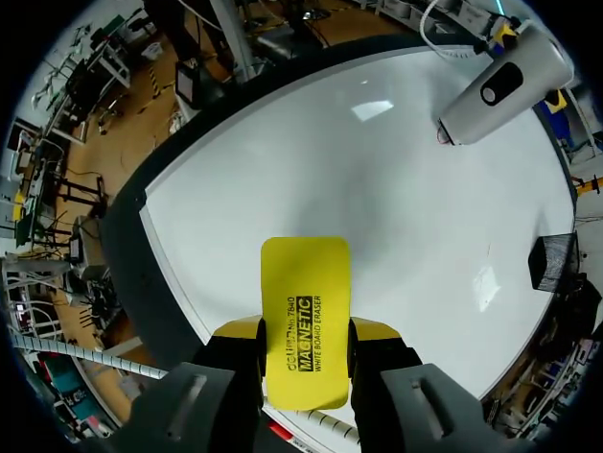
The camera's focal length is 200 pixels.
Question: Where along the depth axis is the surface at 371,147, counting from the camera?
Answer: Roughly 0.196 meters from the viewpoint.

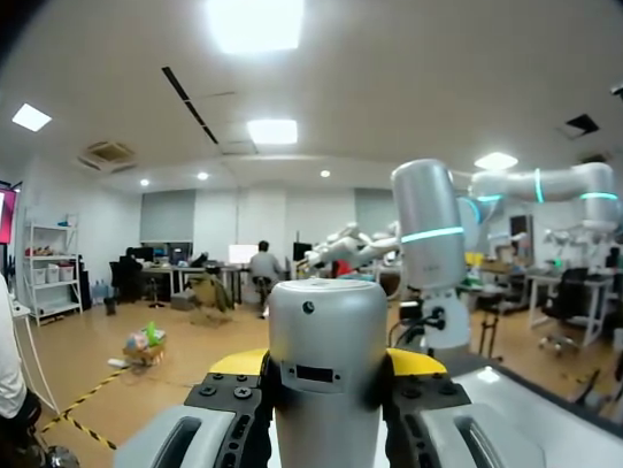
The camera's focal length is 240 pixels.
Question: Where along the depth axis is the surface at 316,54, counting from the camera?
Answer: Roughly 1.598 meters from the viewpoint.

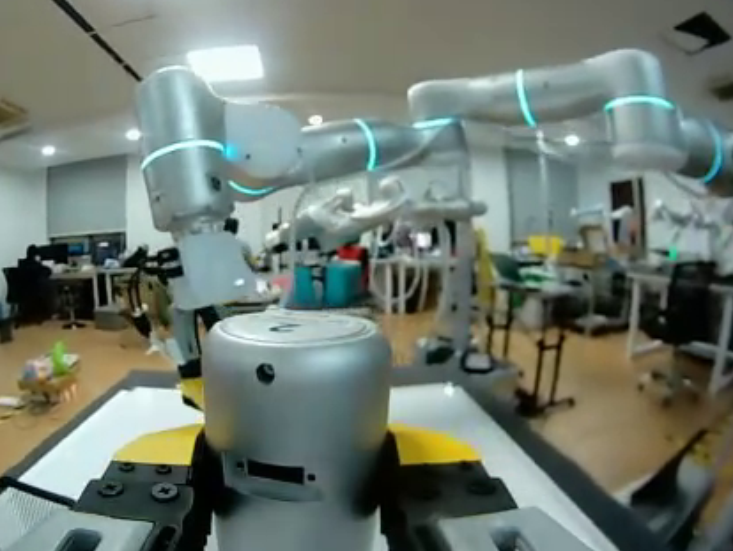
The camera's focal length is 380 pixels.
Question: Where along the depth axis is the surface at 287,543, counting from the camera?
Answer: Roughly 0.075 meters from the viewpoint.

